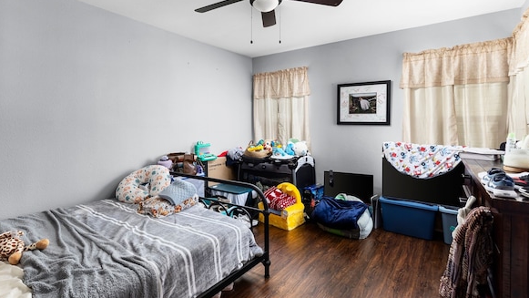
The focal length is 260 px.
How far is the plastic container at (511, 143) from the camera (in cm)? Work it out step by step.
Endpoints: (512, 132), (509, 152)
Actual span ≈ 14.1 cm
Span in the image = √((512 - 509)² + (152 - 132)²) = 20 px
Distance from the camera = focal length × actual span / span in the image = 260 × 14.1 / 20 = 183.3 cm
